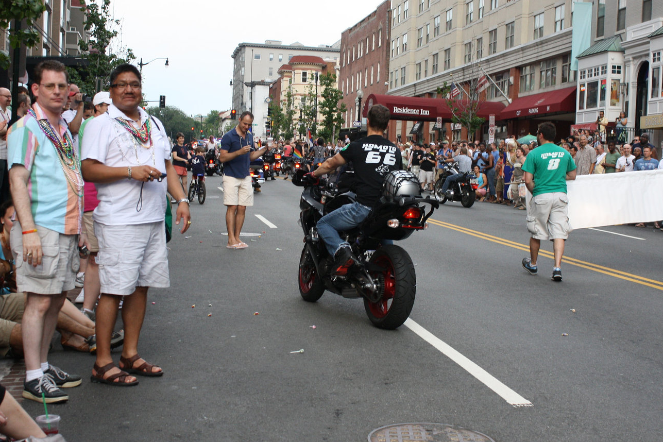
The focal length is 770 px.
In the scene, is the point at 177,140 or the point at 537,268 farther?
the point at 177,140

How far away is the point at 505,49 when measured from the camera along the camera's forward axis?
45.6 meters

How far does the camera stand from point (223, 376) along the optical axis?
5323mm

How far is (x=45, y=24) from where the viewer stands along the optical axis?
41074 mm

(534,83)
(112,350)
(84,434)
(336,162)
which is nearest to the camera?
(84,434)

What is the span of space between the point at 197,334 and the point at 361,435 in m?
2.64

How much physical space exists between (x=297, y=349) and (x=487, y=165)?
2084 centimetres

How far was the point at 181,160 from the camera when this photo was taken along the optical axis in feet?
59.0

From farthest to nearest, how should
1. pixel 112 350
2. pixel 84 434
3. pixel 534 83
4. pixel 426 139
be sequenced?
pixel 426 139 → pixel 534 83 → pixel 112 350 → pixel 84 434

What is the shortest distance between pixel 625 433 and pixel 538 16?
41.2m

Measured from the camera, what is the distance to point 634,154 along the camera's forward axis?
19188mm

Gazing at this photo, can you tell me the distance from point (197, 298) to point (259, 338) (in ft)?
6.01

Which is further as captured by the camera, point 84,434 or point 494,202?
point 494,202

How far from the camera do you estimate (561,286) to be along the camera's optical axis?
9.34 metres

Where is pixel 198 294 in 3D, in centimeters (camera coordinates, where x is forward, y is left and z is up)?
(827, 143, -79)

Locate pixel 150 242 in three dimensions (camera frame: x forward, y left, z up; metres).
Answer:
(5.20, 1.22, -0.14)

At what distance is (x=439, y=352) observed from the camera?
6050mm

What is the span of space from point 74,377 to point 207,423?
46.1 inches

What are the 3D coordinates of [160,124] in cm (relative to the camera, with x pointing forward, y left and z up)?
(554, 124, 69)

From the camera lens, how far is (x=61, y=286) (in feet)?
15.6

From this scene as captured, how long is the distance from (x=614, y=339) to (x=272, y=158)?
18.9m

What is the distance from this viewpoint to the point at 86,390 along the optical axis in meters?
4.98

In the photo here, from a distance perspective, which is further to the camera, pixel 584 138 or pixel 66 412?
pixel 584 138
